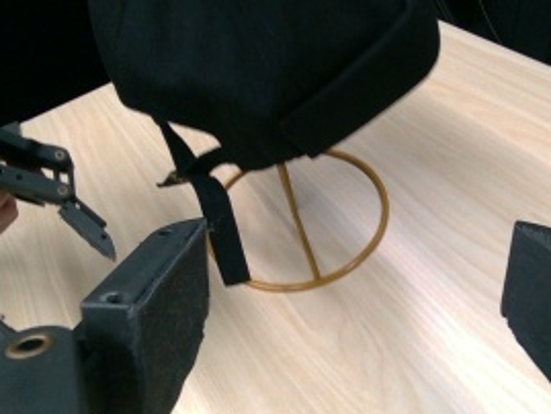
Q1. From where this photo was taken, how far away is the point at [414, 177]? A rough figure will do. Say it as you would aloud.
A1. Three hundred eighty-four millimetres

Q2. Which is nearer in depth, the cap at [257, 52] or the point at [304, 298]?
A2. The cap at [257, 52]

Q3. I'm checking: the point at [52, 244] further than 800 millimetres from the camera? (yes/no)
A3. No

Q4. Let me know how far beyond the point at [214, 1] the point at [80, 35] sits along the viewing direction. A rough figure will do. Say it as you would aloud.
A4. Nine hundred thirty-two millimetres

